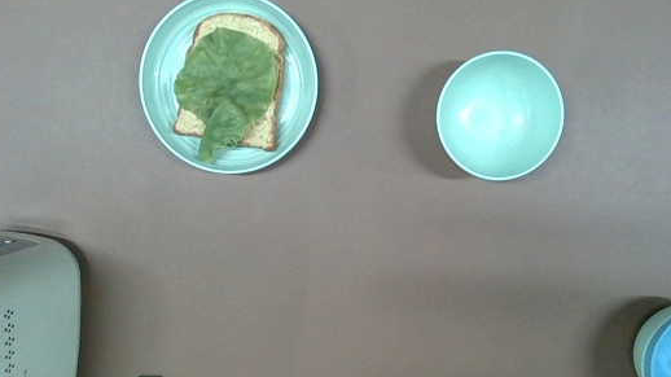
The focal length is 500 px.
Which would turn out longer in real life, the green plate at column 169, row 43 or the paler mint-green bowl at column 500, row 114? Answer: green plate
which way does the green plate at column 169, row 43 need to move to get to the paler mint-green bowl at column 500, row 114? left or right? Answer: right
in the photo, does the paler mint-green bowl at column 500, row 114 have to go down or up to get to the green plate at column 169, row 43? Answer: up
